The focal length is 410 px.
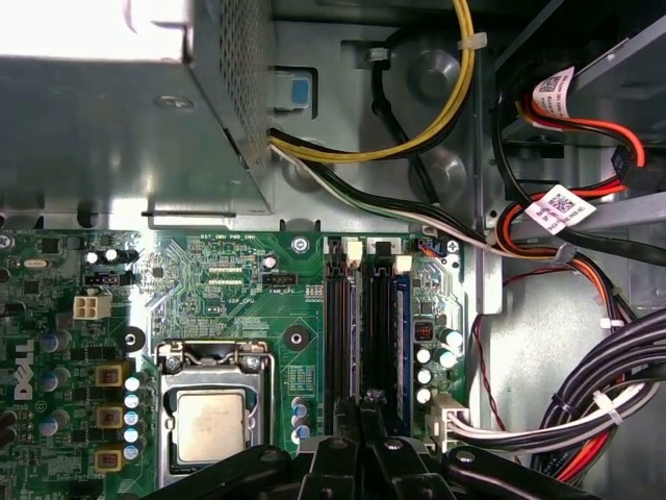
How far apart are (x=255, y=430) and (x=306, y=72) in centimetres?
17.5

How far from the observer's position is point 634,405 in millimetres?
142

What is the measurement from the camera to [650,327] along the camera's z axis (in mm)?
144

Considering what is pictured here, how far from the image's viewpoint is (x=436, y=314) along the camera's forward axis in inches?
7.74

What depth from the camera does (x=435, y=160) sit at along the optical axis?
8.29 inches

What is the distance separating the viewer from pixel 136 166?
0.11 metres

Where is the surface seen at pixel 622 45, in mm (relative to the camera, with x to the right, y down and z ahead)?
(89, -64, 125)

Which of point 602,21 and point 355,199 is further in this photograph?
point 355,199

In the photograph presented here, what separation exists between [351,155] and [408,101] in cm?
6.7

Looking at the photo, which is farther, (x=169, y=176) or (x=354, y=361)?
(x=354, y=361)

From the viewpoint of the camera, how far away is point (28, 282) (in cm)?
18.4

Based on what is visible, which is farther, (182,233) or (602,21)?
(182,233)

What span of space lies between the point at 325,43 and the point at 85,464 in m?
0.23

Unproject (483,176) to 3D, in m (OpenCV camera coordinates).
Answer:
(0.077, -0.040, 0.208)

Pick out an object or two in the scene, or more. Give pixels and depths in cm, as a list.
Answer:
- green motherboard (229,281): 19.1 cm
- processor socket (213,416): 18.3 cm

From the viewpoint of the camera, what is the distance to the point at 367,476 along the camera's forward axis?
104mm

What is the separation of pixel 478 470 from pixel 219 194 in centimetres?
11.7

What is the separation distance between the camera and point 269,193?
0.17 metres
